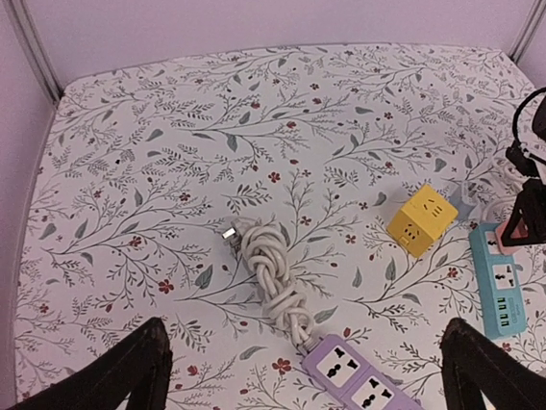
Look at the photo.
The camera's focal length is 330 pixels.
> Which image half, left or right, should the arm drop a lid in so it shares a side with the teal power strip?
right
> After turning this image 90 degrees to the right, is the teal power strip in the bottom or top half?
bottom
